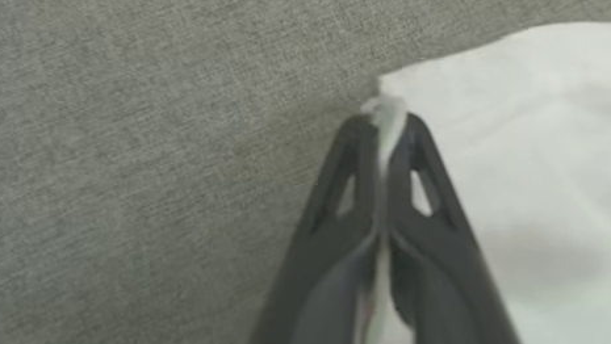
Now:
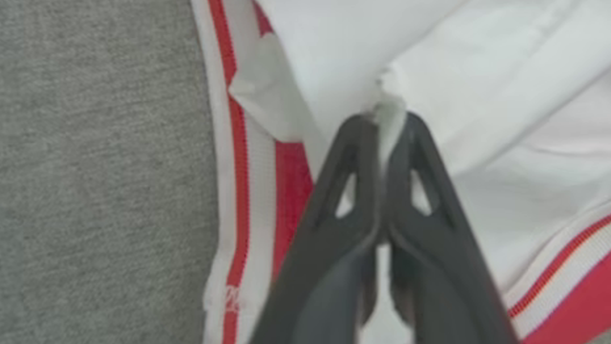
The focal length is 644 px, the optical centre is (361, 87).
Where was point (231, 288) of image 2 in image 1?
out of view
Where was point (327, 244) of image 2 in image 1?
on the gripper
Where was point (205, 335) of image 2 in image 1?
out of view
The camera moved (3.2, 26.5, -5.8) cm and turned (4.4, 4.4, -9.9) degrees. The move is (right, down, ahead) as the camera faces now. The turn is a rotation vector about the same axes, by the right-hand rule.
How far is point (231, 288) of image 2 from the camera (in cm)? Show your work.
In image 1: out of view, so can't triangulate
Depth ≈ 15.8 cm
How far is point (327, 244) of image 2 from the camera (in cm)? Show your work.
In image 1: it moves with the camera, so can't triangulate
Depth ≈ 7.7 cm
